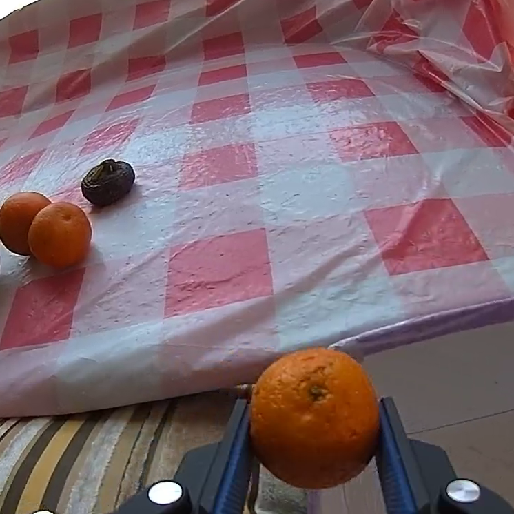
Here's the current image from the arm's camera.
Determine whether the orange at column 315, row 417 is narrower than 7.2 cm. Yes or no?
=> yes
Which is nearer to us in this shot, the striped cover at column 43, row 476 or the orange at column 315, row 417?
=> the orange
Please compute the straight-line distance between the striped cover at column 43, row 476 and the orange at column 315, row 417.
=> about 5.2 in
